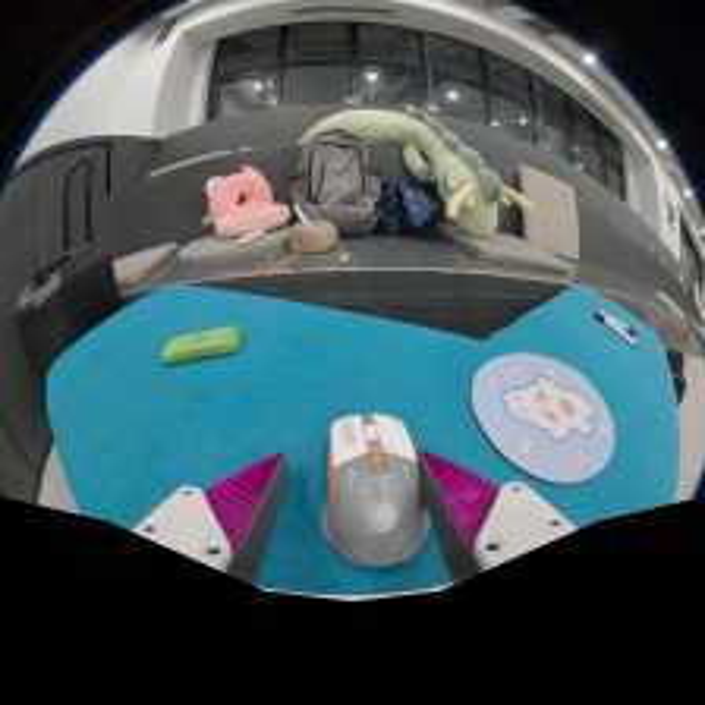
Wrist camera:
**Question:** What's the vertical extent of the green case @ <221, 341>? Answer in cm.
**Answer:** It's 2.2 cm tall.

